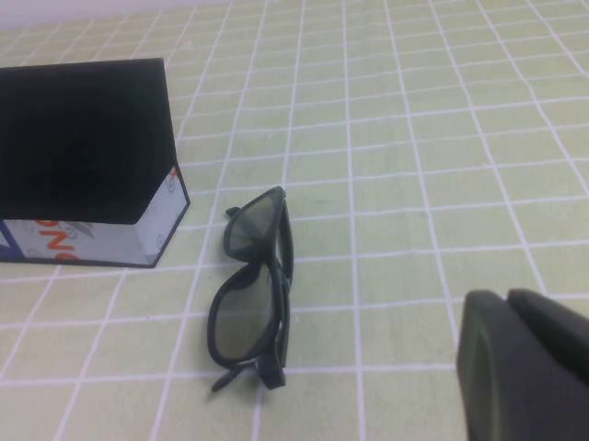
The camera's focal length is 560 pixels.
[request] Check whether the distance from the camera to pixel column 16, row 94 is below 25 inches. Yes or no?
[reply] Yes
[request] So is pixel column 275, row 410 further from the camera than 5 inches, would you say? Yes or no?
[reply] Yes
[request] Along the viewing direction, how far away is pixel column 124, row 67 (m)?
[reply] Depth: 0.360 metres.
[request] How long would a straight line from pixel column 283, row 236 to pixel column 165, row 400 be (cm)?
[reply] About 11.8 centimetres.
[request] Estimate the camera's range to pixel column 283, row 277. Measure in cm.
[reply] Approximately 32.3 centimetres.
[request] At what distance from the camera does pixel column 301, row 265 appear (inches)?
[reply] Maybe 13.1 inches.
